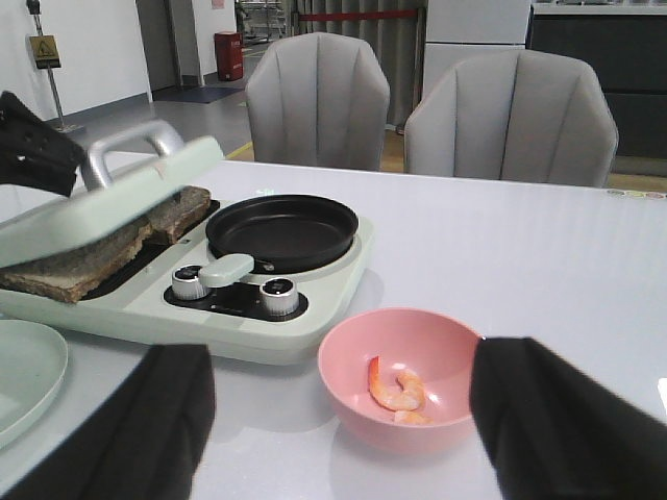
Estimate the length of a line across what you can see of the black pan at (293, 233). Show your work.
Real size ~ 15.5 cm
Edge pixels: (206, 234), (353, 234)
Size in pixels = 353 - 206 = 147 px
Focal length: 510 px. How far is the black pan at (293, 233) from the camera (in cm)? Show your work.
Depth = focal length * real size / size in pixels = 510 * 15.5 / 147 = 53.8 cm
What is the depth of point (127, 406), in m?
0.082
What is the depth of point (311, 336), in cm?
41.2
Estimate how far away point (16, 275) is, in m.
0.469
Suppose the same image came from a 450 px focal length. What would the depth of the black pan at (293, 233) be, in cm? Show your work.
Depth = focal length * real size / size in pixels = 450 * 15.5 / 147 = 47.4 cm
